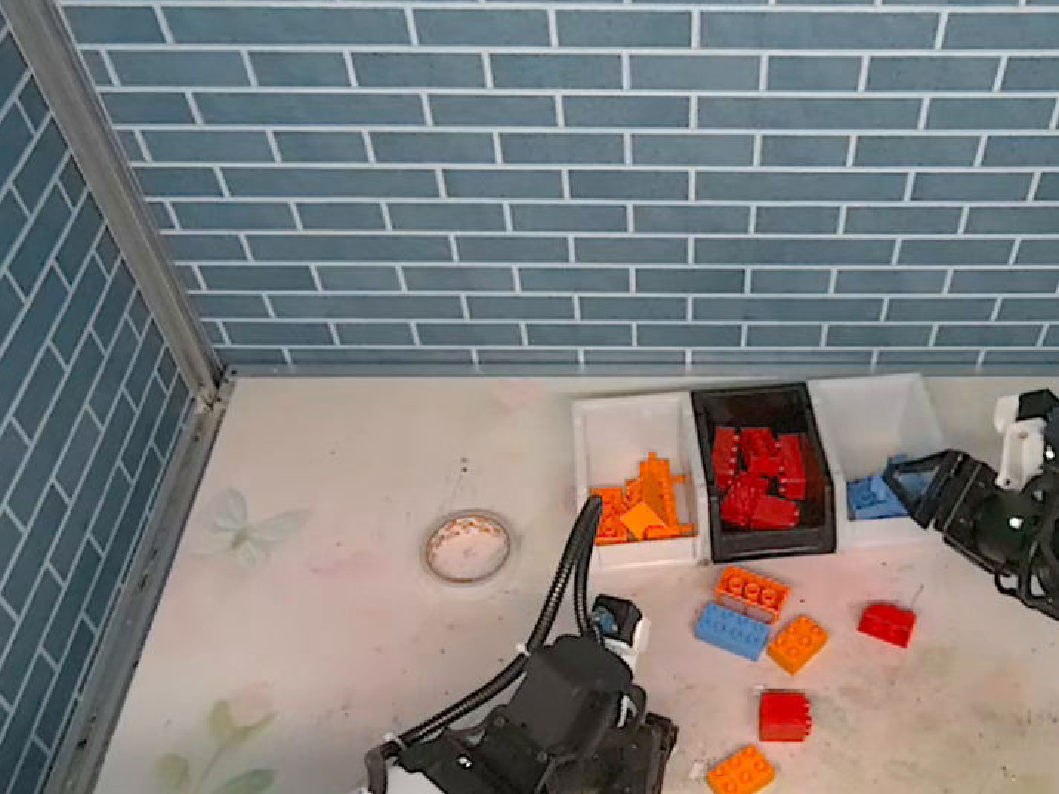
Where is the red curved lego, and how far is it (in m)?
(876, 620), 1.014 m
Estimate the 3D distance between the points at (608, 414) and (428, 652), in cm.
31.5
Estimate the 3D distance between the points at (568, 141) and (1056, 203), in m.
0.492
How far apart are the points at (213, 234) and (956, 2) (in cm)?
76.1
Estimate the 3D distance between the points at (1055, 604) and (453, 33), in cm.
69.2
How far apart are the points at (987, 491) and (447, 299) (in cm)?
63.6
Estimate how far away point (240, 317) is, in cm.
121.2
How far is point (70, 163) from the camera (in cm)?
101.4
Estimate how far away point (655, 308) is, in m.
1.207
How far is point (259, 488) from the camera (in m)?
1.130
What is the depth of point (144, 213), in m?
1.089
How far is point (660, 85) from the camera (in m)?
0.997
